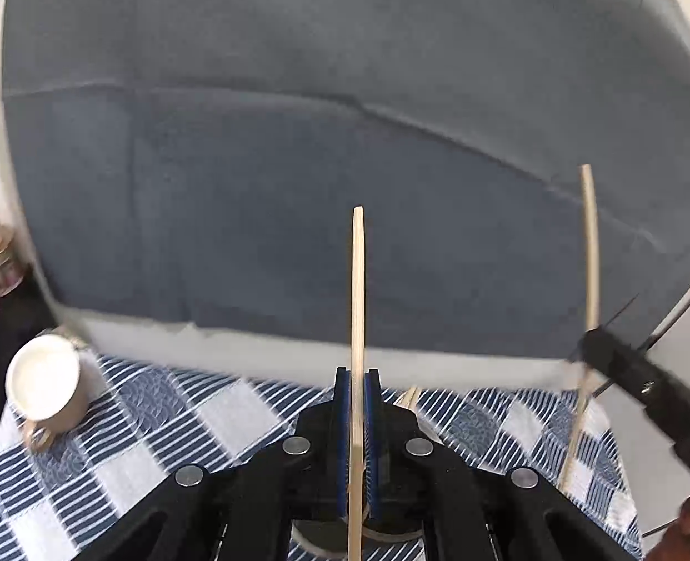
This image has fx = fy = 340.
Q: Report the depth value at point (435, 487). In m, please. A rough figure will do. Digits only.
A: 0.06
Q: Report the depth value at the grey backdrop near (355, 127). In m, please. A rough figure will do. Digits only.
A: 0.26
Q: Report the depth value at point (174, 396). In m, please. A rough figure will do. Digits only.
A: 0.35
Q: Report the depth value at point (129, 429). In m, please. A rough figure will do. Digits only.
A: 0.30
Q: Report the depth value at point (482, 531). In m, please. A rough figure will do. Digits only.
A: 0.05
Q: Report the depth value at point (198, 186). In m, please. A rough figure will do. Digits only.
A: 0.29
